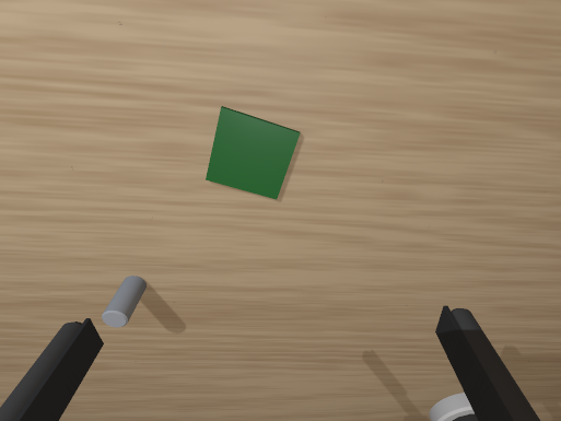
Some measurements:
the cylinder located at (124, 302) observed depth: 26.4 cm
the tile located at (250, 153) observed depth: 22.4 cm
depth reading for the surface at (118, 406): 40.6 cm
range to the surface at (303, 285): 29.8 cm
camera depth of the surface at (3, 173): 24.0 cm
the surface at (547, 319) rearward offset from the surface at (32, 212): 6.6 cm
viewer distance to the surface at (31, 212): 25.7 cm
the surface at (548, 401) distance to camera: 41.2 cm
